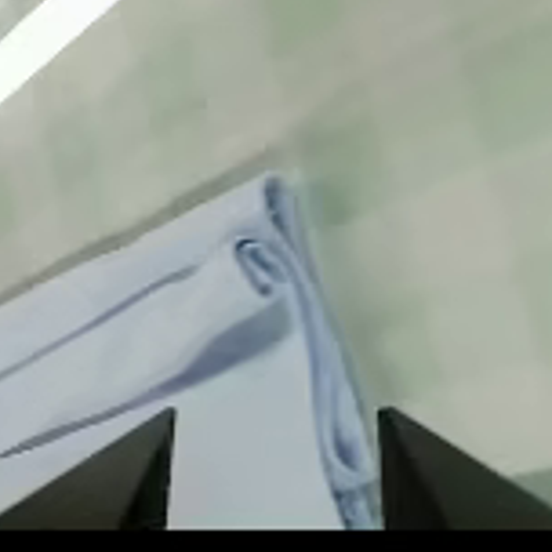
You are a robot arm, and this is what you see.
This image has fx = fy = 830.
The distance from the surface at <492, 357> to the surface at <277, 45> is 16.3 centimeters.
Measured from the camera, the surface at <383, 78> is 33.7 centimeters away.
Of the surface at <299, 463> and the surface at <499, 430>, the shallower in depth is the surface at <499, 430>.
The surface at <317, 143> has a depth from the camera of 36.0 centimeters.
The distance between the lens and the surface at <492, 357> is 32.6 centimeters.
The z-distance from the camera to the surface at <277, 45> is 36.6 centimeters.
